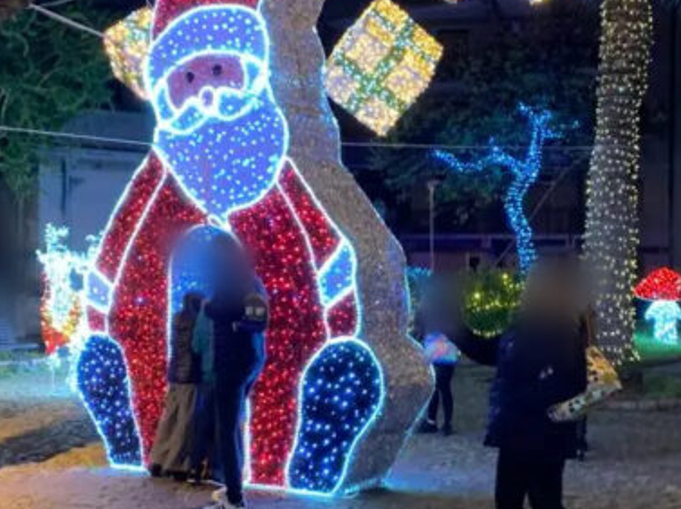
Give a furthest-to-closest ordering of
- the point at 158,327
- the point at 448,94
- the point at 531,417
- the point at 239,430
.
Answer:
the point at 448,94 → the point at 158,327 → the point at 239,430 → the point at 531,417

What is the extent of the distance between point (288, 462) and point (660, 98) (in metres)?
27.3

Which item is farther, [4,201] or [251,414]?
[4,201]

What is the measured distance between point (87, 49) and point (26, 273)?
519cm

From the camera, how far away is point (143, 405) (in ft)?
30.7

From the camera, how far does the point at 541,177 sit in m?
33.7

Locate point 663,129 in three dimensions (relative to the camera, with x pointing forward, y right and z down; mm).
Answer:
(33013, 9678, -3771)

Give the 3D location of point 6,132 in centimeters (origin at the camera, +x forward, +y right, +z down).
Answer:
(2122, -603, -221)

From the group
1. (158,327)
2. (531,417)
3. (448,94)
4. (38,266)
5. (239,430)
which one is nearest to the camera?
(531,417)

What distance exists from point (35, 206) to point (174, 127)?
17907mm

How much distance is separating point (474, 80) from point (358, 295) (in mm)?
22821

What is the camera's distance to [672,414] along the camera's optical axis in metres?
13.3

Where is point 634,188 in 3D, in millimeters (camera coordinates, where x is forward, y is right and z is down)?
(15039, 4006, -900)

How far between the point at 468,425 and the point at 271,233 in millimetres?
4724

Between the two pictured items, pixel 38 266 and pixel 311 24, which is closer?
pixel 311 24

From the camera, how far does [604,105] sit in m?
14.8

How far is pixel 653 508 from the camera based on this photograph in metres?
8.03

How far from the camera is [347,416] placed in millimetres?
8281

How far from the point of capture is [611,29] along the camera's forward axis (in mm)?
14841

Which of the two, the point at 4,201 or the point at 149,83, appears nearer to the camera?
the point at 149,83

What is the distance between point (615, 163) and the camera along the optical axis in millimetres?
14625

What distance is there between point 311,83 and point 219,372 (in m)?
2.58

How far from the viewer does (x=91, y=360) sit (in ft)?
31.1
